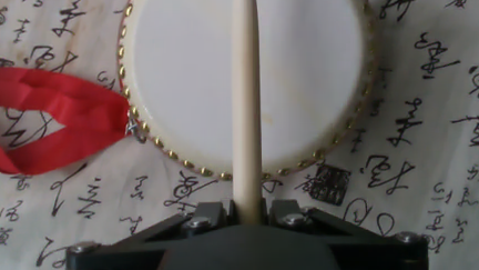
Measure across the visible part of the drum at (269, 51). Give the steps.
Real size ≈ 16.0 cm
Endpoints: (118, 51), (373, 51)
Apparent size = 373 - 118 = 255 px
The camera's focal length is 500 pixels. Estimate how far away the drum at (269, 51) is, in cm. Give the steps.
Distance = focal length · real size / apparent size = 500 · 16.0 / 255 = 31.4 cm
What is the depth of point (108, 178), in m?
0.425
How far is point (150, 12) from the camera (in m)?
0.310
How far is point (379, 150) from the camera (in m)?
0.423
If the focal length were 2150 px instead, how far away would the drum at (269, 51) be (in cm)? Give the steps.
Distance = focal length · real size / apparent size = 2150 · 16.0 / 255 = 134.9 cm
